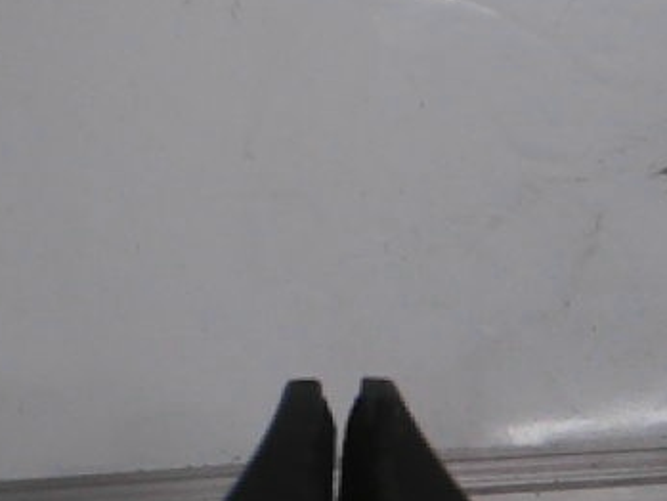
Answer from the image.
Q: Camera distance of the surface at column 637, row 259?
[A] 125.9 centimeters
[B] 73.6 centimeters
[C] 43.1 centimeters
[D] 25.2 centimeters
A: D
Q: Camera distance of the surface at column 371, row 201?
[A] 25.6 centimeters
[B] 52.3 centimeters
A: A
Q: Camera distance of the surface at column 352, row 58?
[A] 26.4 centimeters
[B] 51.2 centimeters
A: A
